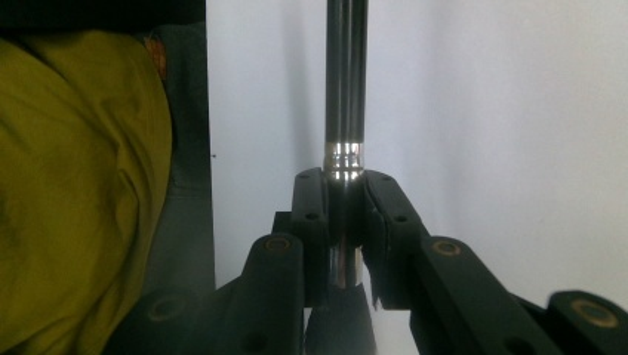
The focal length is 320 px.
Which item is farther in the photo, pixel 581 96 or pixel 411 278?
pixel 581 96

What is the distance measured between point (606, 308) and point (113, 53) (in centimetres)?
34.0

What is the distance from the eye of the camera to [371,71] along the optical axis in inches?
7.17

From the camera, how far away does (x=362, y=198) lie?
0.087 m

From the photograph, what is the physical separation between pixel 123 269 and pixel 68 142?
0.351ft

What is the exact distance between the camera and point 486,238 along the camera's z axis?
17.2 centimetres

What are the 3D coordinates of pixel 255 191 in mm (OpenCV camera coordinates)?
(-33, 9, 185)

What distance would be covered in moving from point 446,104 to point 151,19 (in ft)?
0.953

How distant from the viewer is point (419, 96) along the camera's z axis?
179 millimetres

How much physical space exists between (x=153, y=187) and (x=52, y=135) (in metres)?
0.077

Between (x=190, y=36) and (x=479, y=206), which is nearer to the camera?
(x=479, y=206)

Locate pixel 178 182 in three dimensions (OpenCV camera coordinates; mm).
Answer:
(-114, 5, 271)

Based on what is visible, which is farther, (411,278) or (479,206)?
(479,206)

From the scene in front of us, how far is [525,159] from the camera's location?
172mm

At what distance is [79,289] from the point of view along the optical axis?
0.766ft

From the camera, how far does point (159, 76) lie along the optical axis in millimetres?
293

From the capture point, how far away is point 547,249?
0.169m
